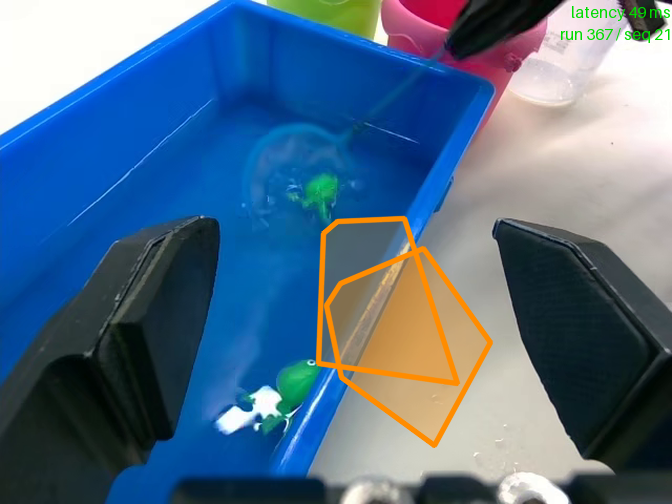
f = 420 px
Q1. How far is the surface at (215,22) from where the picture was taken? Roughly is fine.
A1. About 26 cm.

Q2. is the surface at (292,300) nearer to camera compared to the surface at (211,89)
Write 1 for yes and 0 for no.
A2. 1

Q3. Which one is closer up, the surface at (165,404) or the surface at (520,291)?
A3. The surface at (165,404).

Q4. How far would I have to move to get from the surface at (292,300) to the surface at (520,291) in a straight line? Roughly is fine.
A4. About 14 cm.

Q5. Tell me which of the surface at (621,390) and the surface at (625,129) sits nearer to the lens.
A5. The surface at (621,390).

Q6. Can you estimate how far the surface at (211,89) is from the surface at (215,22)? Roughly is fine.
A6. About 4 cm.

